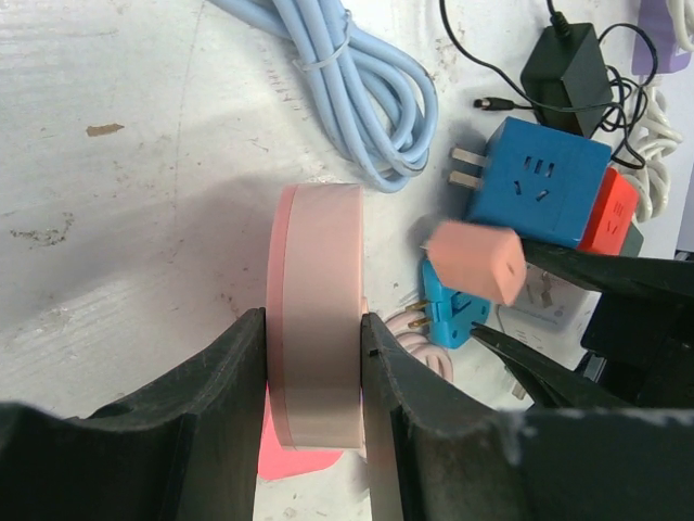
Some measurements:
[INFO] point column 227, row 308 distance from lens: 0.217 meters.
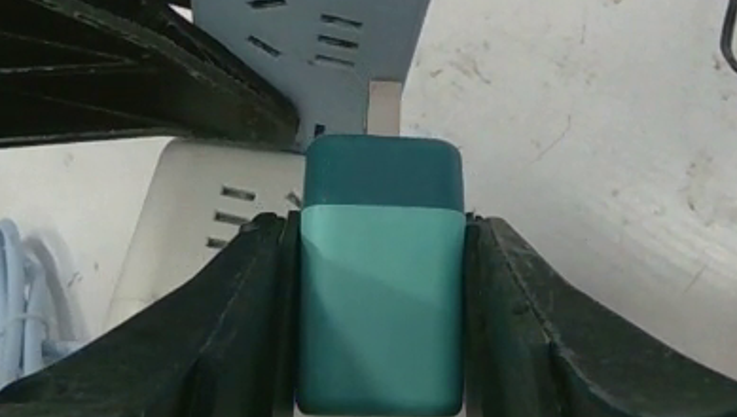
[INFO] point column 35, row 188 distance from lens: 0.470 meters.
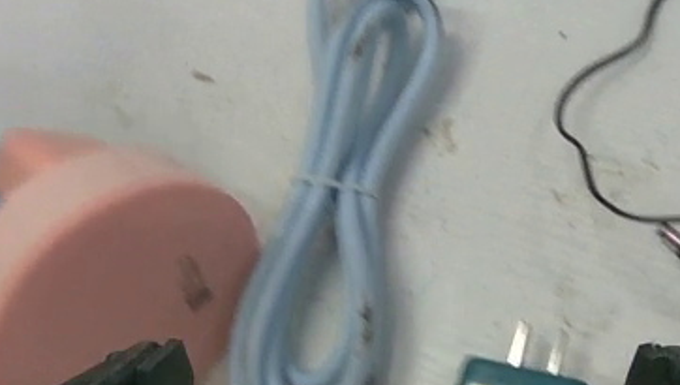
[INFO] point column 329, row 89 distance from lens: 0.320 meters.
